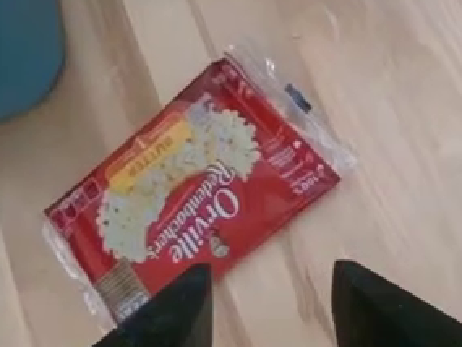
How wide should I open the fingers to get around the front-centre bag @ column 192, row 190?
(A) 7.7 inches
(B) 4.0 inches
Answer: (B) 4.0 inches
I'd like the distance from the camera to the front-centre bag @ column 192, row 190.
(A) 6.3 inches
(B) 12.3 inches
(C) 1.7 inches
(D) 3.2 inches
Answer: (B) 12.3 inches
